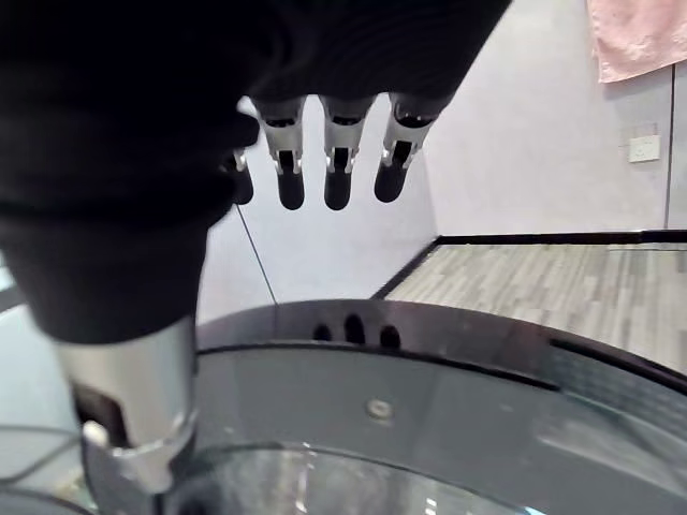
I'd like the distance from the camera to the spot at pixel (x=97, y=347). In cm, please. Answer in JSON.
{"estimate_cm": 5.9}
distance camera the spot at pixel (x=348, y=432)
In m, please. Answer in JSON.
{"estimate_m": 0.109}
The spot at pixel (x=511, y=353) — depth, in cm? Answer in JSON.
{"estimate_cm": 9.0}
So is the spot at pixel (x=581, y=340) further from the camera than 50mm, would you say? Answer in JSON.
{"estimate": true}
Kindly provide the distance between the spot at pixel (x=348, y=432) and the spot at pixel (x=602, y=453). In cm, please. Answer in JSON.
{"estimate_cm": 6.9}
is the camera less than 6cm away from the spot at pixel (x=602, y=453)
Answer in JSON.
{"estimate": false}
